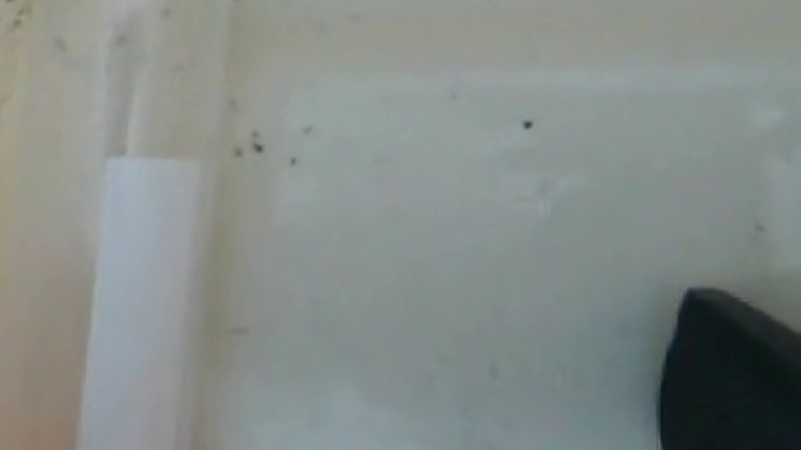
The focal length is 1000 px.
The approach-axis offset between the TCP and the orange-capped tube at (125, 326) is 10 mm.
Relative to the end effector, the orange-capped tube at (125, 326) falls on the left.
